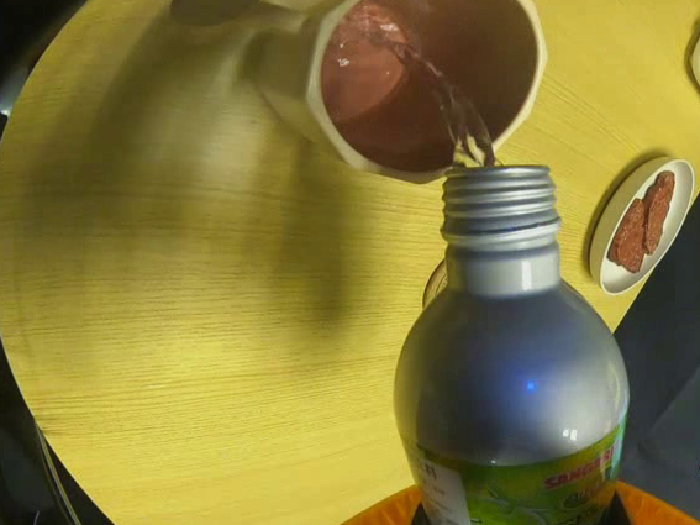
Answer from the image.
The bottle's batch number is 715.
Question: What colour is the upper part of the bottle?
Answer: Silver grey

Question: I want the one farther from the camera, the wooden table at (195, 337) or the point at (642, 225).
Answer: the point at (642, 225)

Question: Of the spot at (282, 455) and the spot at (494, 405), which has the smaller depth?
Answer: the spot at (494, 405)

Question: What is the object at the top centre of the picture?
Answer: It is a pale cup with a reddish inside, with liquid at its rim.

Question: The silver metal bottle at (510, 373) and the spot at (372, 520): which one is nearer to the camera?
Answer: the silver metal bottle at (510, 373)

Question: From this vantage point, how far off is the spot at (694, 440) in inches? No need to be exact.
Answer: roughly 18 in

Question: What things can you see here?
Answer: A metal bottle, a cup, a round wooden table and a small dish holding reddish-brown pieces.

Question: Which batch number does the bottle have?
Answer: Batch number 715

